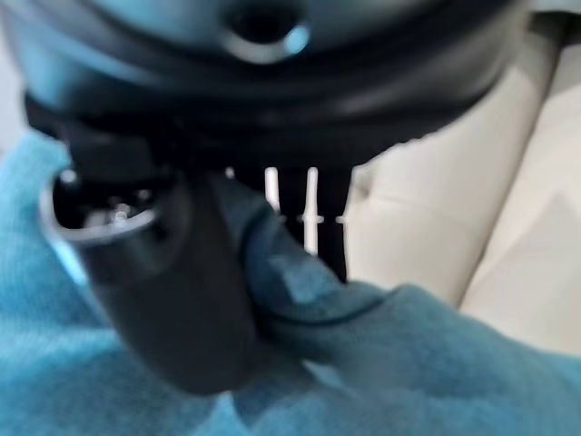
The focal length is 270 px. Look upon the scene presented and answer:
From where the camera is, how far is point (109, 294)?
63mm

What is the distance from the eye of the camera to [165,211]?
62 millimetres

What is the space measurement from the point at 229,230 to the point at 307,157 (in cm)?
3.0

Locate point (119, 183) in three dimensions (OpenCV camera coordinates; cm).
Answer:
(-4.0, -1.0, 6.4)

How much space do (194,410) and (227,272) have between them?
4.6 cm

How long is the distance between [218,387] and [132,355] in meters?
0.03

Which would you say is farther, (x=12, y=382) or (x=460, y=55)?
(x=12, y=382)

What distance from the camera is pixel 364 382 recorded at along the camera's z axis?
0.09 meters

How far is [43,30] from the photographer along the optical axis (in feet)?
0.13

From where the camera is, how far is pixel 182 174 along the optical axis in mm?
66

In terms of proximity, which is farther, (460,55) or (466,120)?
(466,120)

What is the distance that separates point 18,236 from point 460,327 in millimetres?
139

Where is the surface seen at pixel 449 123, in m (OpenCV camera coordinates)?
(0.037, -0.024, 0.063)

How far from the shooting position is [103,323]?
8.4cm

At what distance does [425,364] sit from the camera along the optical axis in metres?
0.08

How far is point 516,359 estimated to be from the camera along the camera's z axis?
0.09 meters

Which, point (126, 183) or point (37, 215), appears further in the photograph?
point (37, 215)
